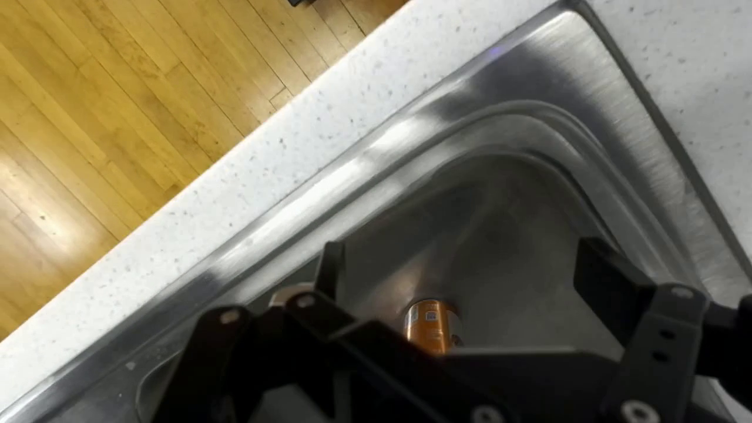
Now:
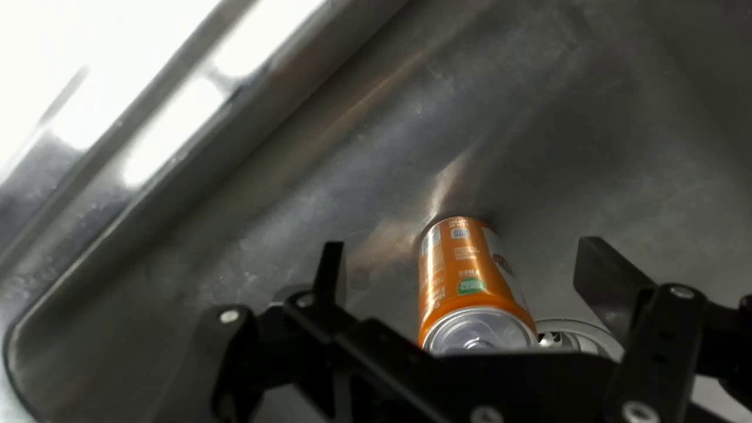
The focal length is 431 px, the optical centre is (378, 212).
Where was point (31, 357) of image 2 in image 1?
[150, 392]
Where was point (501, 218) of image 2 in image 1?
[460, 302]
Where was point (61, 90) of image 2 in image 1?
[205, 253]
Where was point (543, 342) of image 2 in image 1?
hidden
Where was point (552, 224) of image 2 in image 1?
[496, 309]
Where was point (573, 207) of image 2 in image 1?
[510, 299]
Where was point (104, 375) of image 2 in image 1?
hidden
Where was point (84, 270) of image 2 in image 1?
hidden
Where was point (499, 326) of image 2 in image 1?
hidden
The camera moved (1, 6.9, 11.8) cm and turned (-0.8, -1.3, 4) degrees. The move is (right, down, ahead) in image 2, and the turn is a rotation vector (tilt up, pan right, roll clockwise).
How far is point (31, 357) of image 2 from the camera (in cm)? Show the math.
In image 1: (150, 392)
Lens distortion: small
Corrected for the turn = (150, 392) rotated by (0.8, 1.3, -4) degrees = (176, 398)
Parallax in x = 176 - 31 = 145 px
Pixels from centre = 176 - 378 = -202 px
Depth = (focal length * move right - pixels from centre * move ahead) / parallax = (431 * 1 - (-202) * 11.8) / 145 = (431 - (-2383.6)) / 145 = 2814.6 / 145 = 19.4 cm
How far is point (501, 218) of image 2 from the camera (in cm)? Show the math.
In image 1: (460, 302)
Lens distortion: small
Corrected for the turn = (460, 302) rotated by (0.8, 1.3, -4) degrees = (476, 290)
Parallax in y = 290 - 218 = 72 px
Pixels from centre = 290 - 212 = 78 px
Depth = (focal length * move down - pixels from centre * move ahead) / parallax = (431 * 6.9 - 78 * 11.8) / 72 = (2973.9 - 920.4) / 72 = 2053.5 / 72 = 28.5 cm
